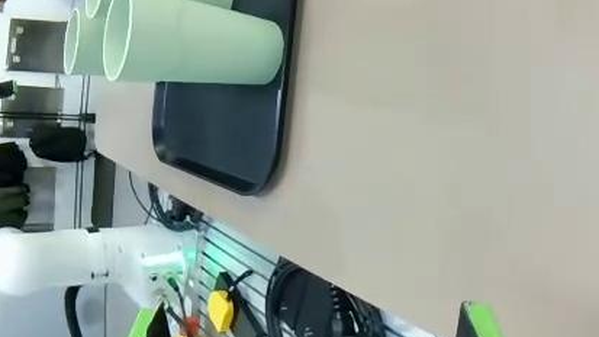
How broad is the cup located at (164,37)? About 7.2 cm.
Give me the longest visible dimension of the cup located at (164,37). About 17.4 cm.
